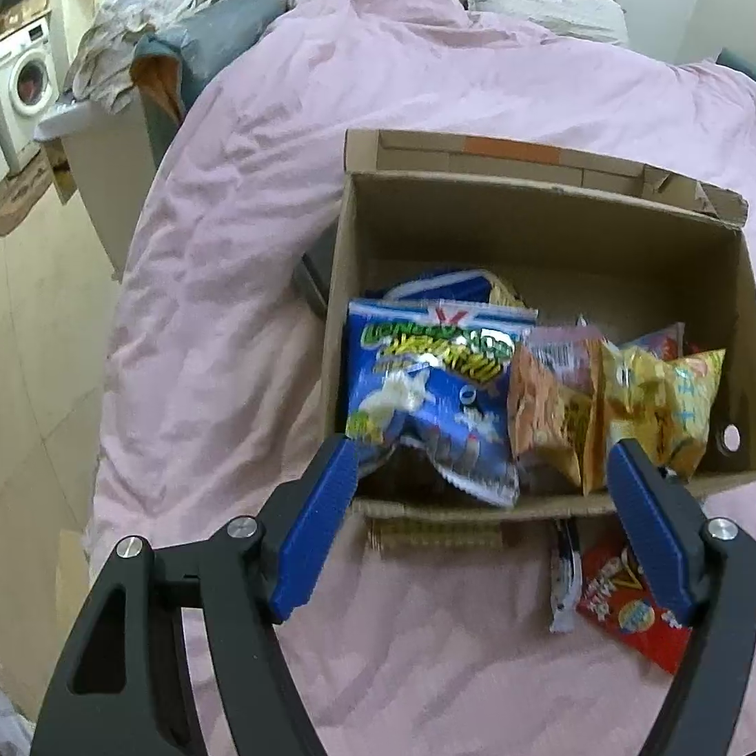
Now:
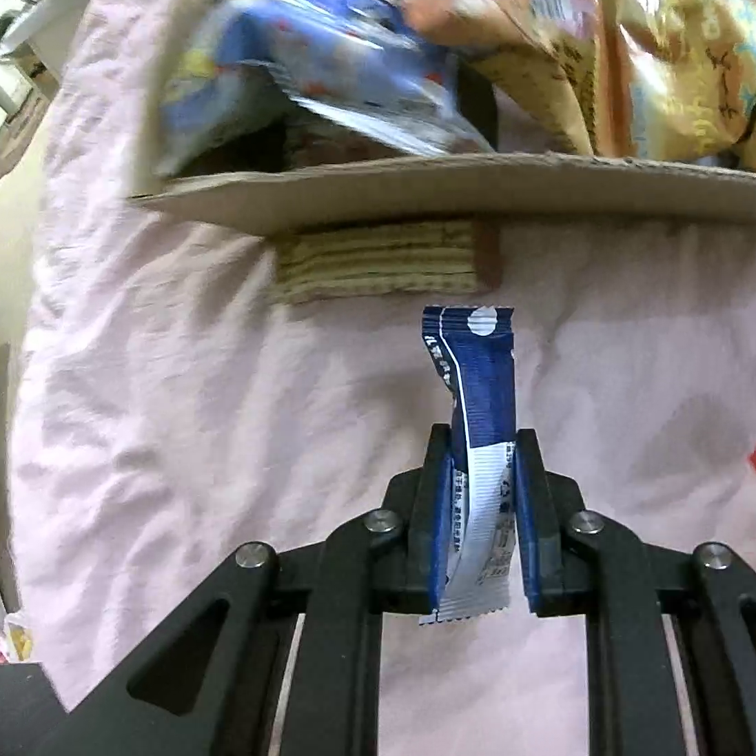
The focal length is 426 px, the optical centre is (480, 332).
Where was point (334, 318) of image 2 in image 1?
[414, 560]
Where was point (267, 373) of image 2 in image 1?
[370, 591]
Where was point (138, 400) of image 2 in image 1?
hidden
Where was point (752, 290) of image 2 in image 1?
hidden
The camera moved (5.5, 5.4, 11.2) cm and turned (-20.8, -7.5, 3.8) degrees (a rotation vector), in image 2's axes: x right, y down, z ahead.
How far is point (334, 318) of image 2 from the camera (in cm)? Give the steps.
In image 1: (414, 560)
Lens distortion: too large to triangulate
Estimated depth ≈ 15.7 cm
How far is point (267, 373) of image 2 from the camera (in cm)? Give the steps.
In image 1: (370, 591)
Lens distortion: too large to triangulate
Estimated depth ≈ 14.9 cm
